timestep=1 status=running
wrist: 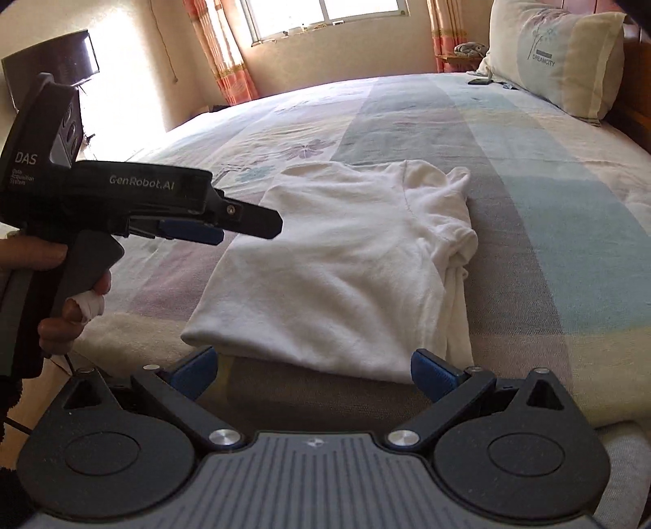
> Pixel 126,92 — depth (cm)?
The range from the camera to pixel 126,92 is 164.7 centimeters.
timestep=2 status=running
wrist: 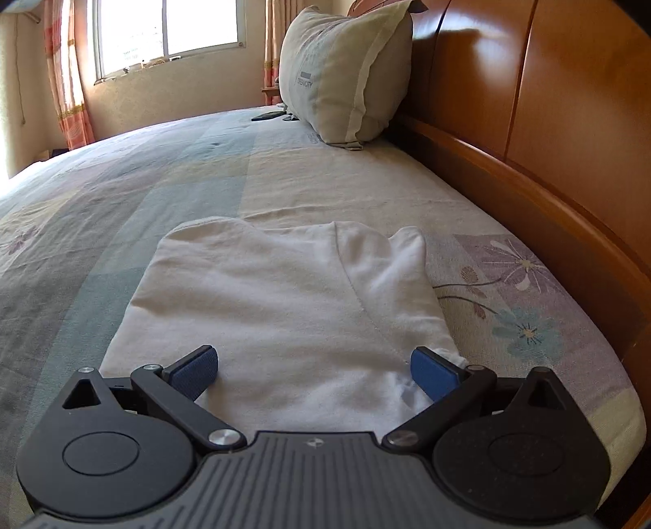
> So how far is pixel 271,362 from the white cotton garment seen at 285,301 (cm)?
The Euclidean distance from pixel 271,362 to the white cotton garment seen at 285,301 measures 4.3 centimeters.
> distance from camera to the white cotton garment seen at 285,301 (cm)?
The image puts the white cotton garment seen at 285,301 at a depth of 18.4 centimeters.
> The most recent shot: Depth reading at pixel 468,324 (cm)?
Looking through the camera, pixel 468,324 is about 19.9 centimeters away.
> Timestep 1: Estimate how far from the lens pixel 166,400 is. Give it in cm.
Measured from the camera, pixel 166,400 is 7.0 centimeters away.
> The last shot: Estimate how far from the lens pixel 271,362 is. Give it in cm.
The image puts pixel 271,362 at a depth of 15.3 centimeters.
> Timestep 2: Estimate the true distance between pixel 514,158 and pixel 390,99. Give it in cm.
A string stretched from pixel 514,158 to pixel 390,99 would measure 31.7 centimeters.
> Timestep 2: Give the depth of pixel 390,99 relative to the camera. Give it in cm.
The depth of pixel 390,99 is 51.6 centimeters.
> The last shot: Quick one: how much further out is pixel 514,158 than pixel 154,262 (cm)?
Seen from the camera, pixel 514,158 lies further off than pixel 154,262 by about 7.6 centimeters.
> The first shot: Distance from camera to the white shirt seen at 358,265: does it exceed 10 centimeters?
yes
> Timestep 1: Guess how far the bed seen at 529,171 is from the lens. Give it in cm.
The distance from the camera to the bed seen at 529,171 is 29.8 centimeters.
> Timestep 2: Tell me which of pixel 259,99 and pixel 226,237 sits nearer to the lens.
In the comparison between pixel 259,99 and pixel 226,237, the closer to the camera is pixel 226,237.
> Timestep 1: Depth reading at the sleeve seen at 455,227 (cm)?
Along the camera's viewing axis, the sleeve seen at 455,227 is 20.7 centimeters out.
